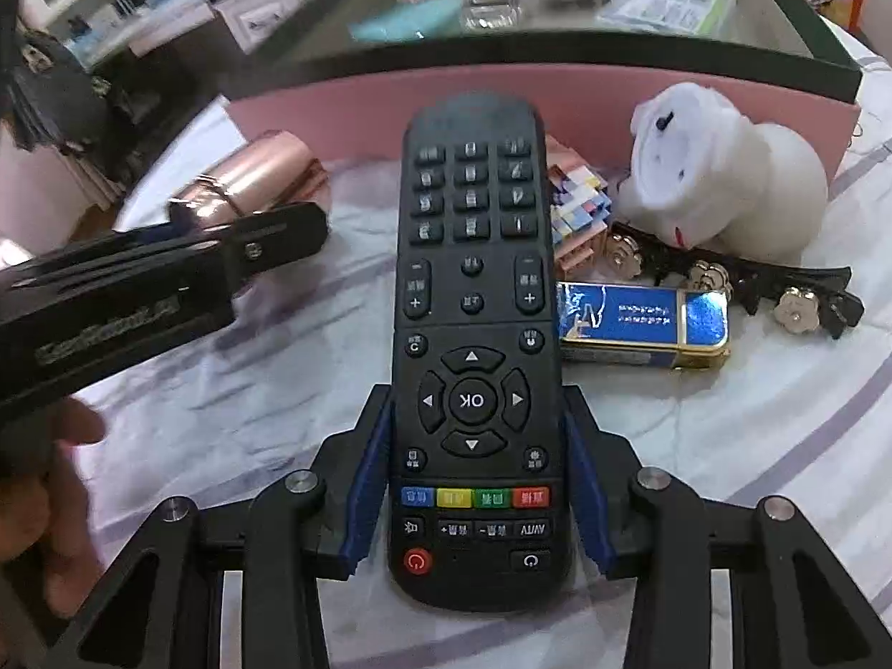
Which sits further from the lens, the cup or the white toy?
the cup
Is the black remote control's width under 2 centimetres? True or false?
false
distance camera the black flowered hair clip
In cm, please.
about 11.6 centimetres
